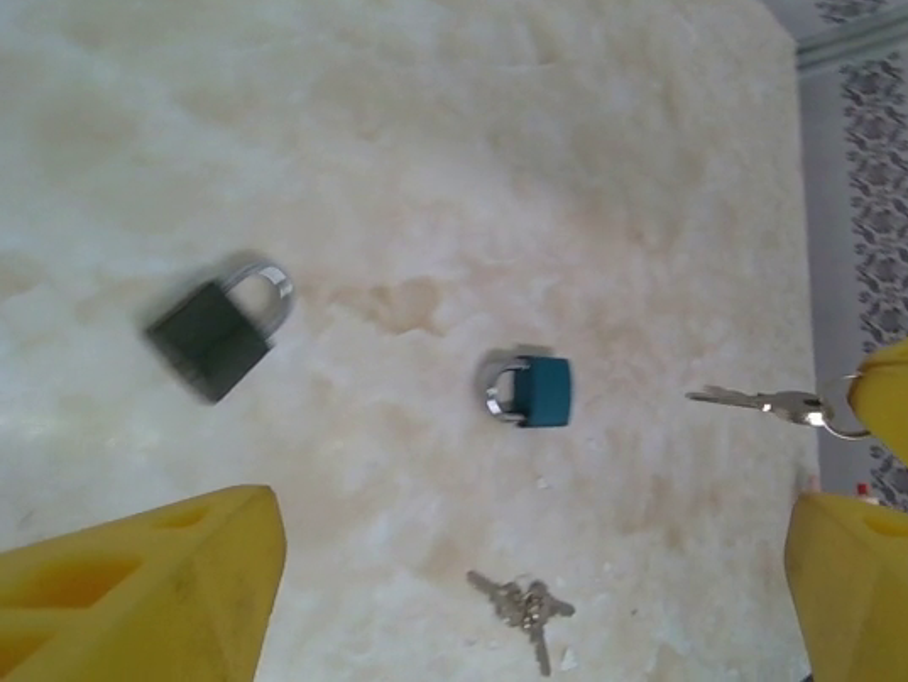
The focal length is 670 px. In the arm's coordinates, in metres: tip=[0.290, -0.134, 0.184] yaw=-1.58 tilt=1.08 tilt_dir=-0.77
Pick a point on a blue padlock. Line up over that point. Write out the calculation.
Blue padlock: at (538, 403)
Going straight down, the gripper lands at: (81, 478)
Error right in the picture ~ 0.197 m
Error up in the picture ~ 0.032 m
Picture right, in the arm's axes = (cos(yaw), sin(yaw)) = (cos(-1.58), sin(-1.58)) = (-0.009, -1.000)
Picture up, in the arm's axes = (-sin(yaw), cos(yaw)) = (1.000, -0.009)
Move = error right * picture right + error up * picture up = 0.197 * (-0.009, -1.000) + 0.032 * (1.000, -0.009) = (0.030, -0.197) m
Goal = tip + move = (0.290, -0.134) + (0.030, -0.197) = (0.320, -0.331) m
Distance to move = sqrt(0.030**2 + (-0.197)**2) = 0.199 m
Lined up before the move (within 0.02 m)? 0.199 >= 0.02, so no
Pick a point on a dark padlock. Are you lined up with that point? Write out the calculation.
Dark padlock: at (205, 335)
Going straight down, the gripper lands at: (81, 478)
Error right in the picture ~ 0.026 m
Error up in the picture ~ 0.044 m
Picture right, in the arm's axes = (cos(yaw), sin(yaw)) = (cos(-1.58), sin(-1.58)) = (-0.009, -1.000)
Picture up, in the arm's axes = (-sin(yaw), cos(yaw)) = (1.000, -0.009)
Move = error right * picture right + error up * picture up = 0.026 * (-0.009, -1.000) + 0.044 * (1.000, -0.009) = (0.044, -0.026) m
Goal = tip + move = (0.290, -0.134) + (0.044, -0.026) = (0.334, -0.160) m
Distance to move = sqrt(0.044**2 + (-0.026)**2) = 0.051 m
Lined up (within 0.02 m)? 0.051 >= 0.02, so no
